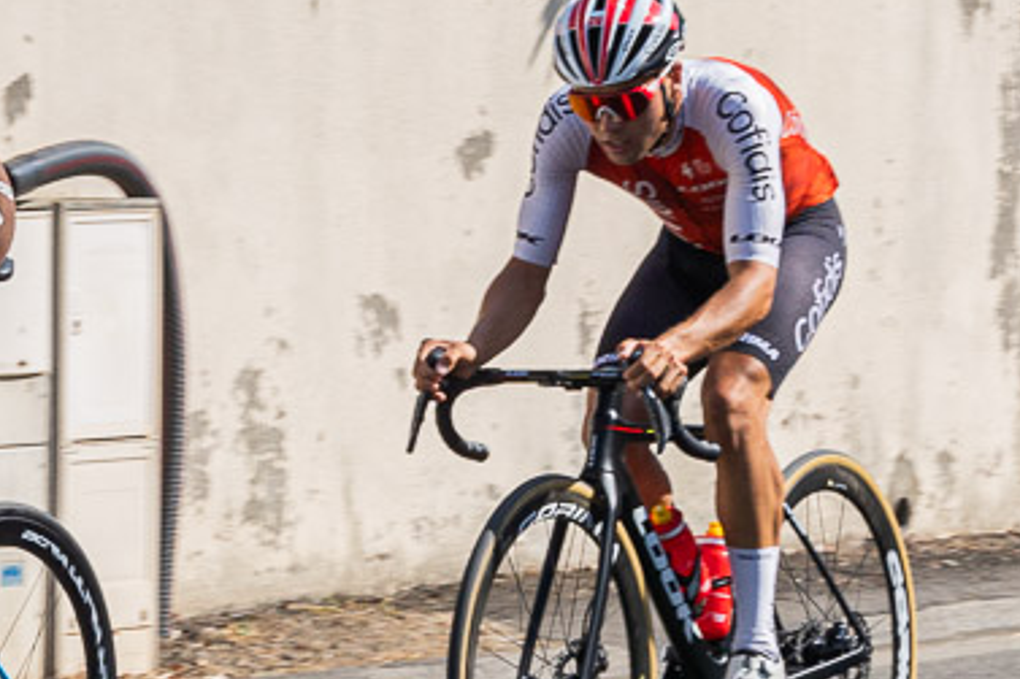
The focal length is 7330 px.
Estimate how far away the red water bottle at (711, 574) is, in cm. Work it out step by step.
Opposite edges: (712, 521), (718, 642)
Actual size ≈ 25.1 cm
Apparent size = √((718 - 712)² + (642 - 521)²) = 121 px
Depth = focal length · actual size / apparent size = 7330 · 25.1 / 121 = 1520.5 cm
